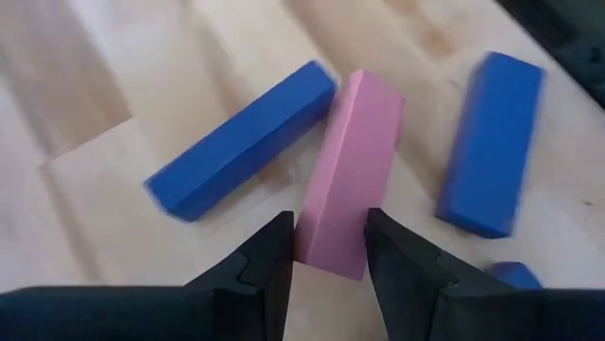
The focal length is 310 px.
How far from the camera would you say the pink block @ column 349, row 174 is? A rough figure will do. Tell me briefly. Maybe 4 inches.
